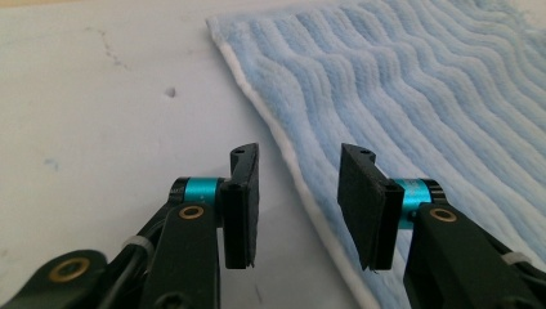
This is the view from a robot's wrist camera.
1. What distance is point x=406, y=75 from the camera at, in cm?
Looks like 17.9 cm.
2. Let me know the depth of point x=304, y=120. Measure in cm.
That's 14.5 cm.
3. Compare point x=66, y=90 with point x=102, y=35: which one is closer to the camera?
Point x=66, y=90, I think.
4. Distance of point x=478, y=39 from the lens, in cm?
Somewhere near 21.7 cm.
